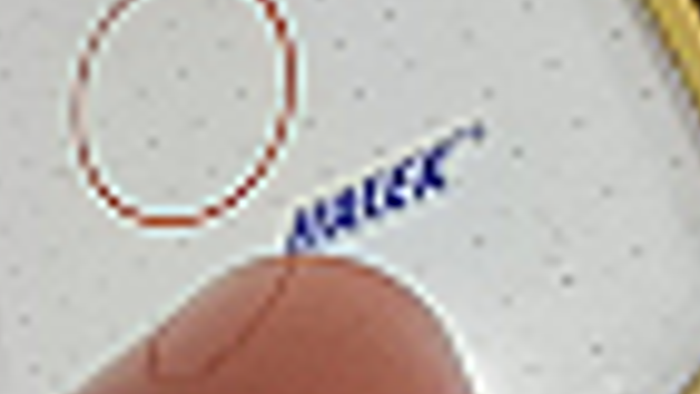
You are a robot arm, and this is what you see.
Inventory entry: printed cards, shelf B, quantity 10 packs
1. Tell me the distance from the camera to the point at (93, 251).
16.8 in.
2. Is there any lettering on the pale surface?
Yes, there is.
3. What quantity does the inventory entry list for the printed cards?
10 packs
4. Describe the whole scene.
A blurry close-up shows a pale, speckled surface with a red looped outline and slanted dark blue lettering. A rounded, reddish-brown shape that looks like a fingertip covers part of the bottom. A strip of yellow shows along the right edge.
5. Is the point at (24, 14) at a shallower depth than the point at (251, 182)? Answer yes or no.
No.
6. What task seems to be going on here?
Someone seems to be holding or pointing at a printed white surface with a fingertip.
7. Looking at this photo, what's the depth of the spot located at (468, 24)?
13.6 in.
